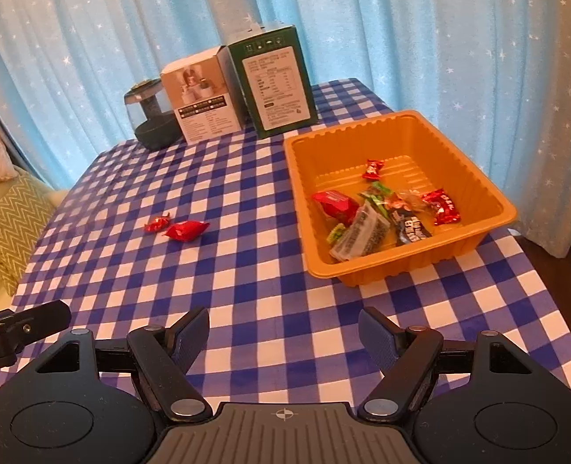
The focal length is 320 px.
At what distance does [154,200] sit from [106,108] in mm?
763

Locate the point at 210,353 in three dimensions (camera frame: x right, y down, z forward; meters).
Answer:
(-0.078, 0.126, 0.321)

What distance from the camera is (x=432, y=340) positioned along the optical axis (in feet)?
0.273

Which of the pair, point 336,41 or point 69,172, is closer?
point 336,41

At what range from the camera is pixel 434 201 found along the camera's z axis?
385mm

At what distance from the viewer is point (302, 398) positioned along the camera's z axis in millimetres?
265

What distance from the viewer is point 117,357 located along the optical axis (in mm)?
80

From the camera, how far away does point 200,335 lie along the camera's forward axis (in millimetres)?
113

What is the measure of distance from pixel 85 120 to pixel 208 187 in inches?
35.24

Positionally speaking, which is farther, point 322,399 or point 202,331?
point 322,399

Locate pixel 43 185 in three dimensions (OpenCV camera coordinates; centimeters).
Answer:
(-117.6, -22.7, 128.7)

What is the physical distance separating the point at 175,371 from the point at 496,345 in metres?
0.084

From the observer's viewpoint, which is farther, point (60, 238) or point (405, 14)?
point (405, 14)

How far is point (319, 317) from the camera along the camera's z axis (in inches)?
12.76

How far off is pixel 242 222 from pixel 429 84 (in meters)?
0.709

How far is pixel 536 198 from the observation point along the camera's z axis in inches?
39.84

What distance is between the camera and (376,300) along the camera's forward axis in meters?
0.320
